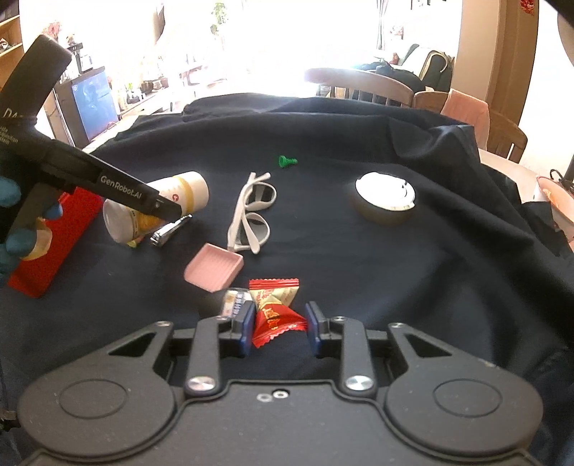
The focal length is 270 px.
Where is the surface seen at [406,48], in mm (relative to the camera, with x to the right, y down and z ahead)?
(1307, -2065, 2010)

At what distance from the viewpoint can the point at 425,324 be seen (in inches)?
7.61

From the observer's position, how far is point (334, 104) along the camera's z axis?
0.371m

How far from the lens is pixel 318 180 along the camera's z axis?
33.4 centimetres

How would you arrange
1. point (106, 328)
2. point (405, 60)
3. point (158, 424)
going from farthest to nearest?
point (405, 60) → point (106, 328) → point (158, 424)

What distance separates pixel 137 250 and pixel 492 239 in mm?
375

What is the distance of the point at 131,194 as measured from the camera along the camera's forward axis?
0.505 feet

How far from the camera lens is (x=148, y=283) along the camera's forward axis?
23.5cm

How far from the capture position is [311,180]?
0.335 metres

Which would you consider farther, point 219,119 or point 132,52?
point 132,52

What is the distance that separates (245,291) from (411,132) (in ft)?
1.003

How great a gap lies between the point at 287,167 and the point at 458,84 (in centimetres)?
188.3

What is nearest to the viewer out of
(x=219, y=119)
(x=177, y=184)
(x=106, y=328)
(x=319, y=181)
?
(x=106, y=328)

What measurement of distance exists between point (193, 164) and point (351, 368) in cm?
37.7

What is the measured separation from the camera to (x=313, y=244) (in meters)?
0.262

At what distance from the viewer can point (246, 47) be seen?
361.9 cm

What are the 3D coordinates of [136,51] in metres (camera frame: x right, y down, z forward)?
(-1.682, -2.246, 2.129)

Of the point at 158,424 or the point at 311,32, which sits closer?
the point at 158,424

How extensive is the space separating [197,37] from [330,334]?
4288 mm

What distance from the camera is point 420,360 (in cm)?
6.3

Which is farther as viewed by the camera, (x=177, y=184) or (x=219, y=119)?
(x=219, y=119)

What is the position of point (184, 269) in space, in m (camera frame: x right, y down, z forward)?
(-0.093, 0.023, 0.246)

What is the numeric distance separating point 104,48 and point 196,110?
269.3 centimetres
